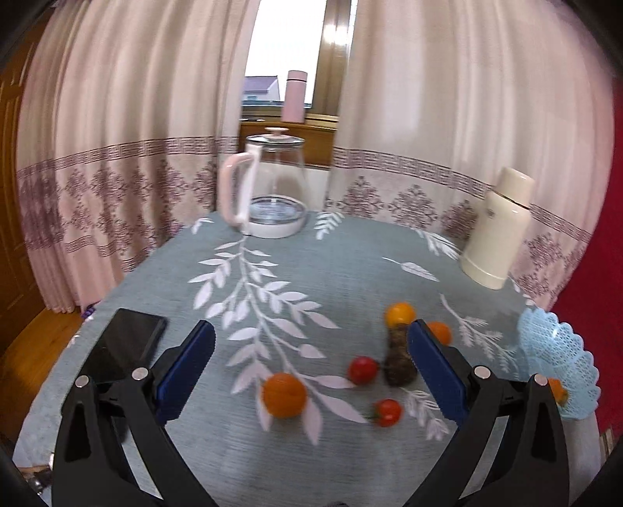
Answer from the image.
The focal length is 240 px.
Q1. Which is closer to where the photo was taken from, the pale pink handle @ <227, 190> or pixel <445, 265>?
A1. The pale pink handle @ <227, 190>

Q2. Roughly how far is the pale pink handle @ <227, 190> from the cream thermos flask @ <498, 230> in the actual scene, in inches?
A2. 20.0 in

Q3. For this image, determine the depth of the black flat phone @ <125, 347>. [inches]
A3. 7.2 in

